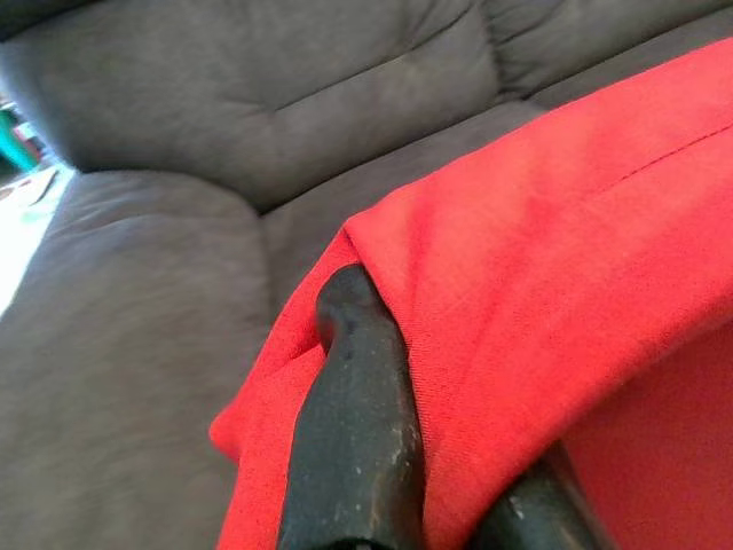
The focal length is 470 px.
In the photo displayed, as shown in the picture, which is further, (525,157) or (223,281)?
(223,281)

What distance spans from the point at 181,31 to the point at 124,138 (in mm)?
157

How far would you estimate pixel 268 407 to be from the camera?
0.090 metres

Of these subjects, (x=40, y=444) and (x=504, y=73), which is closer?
(x=40, y=444)

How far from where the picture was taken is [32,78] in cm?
59.0

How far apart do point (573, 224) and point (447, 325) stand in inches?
0.91

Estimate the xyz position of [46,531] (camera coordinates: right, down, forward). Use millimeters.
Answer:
(-197, 157, 284)

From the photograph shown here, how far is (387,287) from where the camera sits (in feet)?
0.248

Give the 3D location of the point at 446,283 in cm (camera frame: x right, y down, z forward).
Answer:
(1.1, 0.1, 6.9)

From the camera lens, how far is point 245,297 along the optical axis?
0.492m

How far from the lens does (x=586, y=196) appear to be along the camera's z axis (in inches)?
2.77

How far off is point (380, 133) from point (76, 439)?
53.9 cm

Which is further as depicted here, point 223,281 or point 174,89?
point 174,89

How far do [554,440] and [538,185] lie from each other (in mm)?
43

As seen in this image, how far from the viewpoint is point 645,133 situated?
78mm

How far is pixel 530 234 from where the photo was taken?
69 millimetres

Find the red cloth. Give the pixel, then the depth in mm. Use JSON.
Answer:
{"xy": [550, 251], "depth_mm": 63}

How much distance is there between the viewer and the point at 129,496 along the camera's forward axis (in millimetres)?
299
